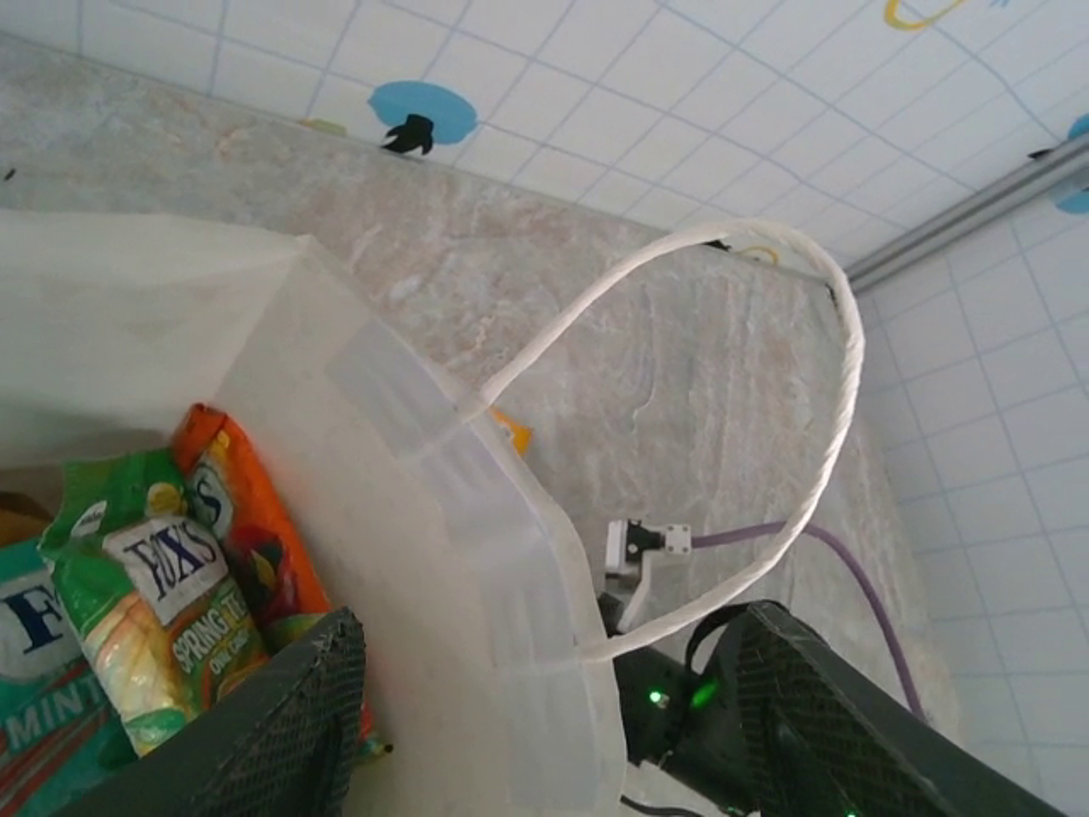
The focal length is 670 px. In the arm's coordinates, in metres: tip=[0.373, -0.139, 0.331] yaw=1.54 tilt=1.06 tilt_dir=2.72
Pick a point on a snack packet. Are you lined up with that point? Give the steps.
Snack packet: at (235, 501)
Where the gripper would land if lowered straight down: (194, 707)
Offset right in the picture ≈ -0.017 m, after correcting for the viewing angle (in raw pixels, the point is right of the landing spot)
Offset up in the picture ≈ 0.074 m
Picture right, in the arm's axes = (cos(yaw), sin(yaw)) = (cos(1.54), sin(1.54)) = (0.031, 1.000)
Picture up, in the arm's axes = (-sin(yaw), cos(yaw)) = (-1.000, 0.031)
Move = offset right × picture right + offset up × picture up = -0.017 × (0.031, 1.000) + 0.074 × (-1.000, 0.031) = (-0.075, -0.015) m
New position = tip + move = (0.373, -0.139) + (-0.075, -0.015) = (0.298, -0.154) m
Length of the move = √((-0.075)² + (-0.015)²) = 0.076 m
Lined up (within 0.02 m)? 0.076 ≥ 0.02, so no
